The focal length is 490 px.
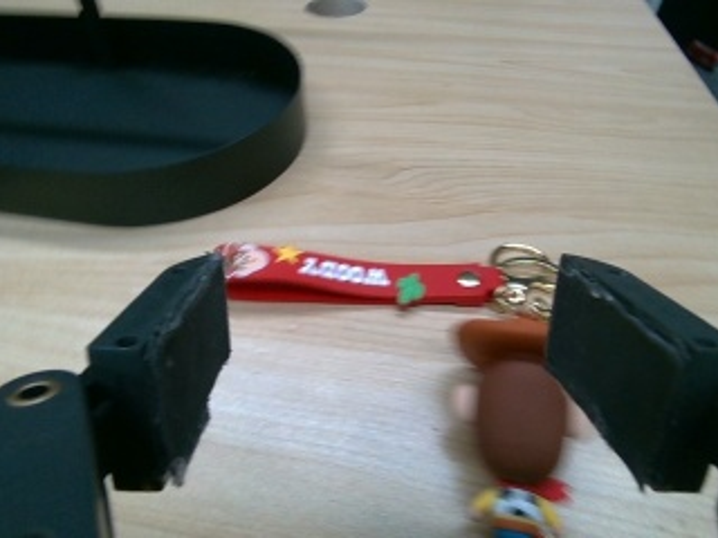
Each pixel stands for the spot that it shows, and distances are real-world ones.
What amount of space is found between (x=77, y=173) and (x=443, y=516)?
7.17 inches

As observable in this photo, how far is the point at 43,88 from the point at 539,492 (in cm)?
34.1

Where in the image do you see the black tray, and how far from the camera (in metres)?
[99,191], 0.197 metres

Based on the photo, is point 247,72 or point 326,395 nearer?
point 326,395

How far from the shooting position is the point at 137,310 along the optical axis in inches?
3.03

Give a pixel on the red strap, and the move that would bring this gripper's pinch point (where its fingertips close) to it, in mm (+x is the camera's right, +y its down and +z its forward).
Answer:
[346,276], offset (-11, -4, 68)

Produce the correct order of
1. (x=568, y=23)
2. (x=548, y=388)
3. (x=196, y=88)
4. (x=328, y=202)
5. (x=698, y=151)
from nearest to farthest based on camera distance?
(x=548, y=388) → (x=328, y=202) → (x=698, y=151) → (x=196, y=88) → (x=568, y=23)

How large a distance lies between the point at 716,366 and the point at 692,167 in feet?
0.729

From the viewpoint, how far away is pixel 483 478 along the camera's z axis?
138 mm

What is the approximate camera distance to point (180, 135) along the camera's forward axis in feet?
0.852

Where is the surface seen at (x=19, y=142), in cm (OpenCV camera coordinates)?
(-18.1, -6.8, 25.5)

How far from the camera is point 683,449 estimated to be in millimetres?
69

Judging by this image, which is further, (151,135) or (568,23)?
(568,23)

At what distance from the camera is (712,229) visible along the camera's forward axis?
20.9cm

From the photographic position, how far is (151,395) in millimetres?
66

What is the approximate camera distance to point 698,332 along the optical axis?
67 mm

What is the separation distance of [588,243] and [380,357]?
10.4cm

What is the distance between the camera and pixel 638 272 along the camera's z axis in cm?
19.3

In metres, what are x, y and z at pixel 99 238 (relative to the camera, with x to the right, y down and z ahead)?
(-0.111, -0.013, 0.206)
